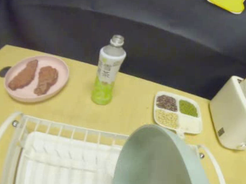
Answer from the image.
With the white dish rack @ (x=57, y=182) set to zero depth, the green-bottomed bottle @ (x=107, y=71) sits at 13 centimetres.
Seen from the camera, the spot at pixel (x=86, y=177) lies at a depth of 36 centimetres.
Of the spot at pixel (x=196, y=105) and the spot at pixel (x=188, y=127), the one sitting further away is the spot at pixel (x=196, y=105).
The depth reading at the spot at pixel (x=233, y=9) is 51 centimetres.
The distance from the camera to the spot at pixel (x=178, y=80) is 74 centimetres.
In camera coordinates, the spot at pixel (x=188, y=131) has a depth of 51 centimetres.
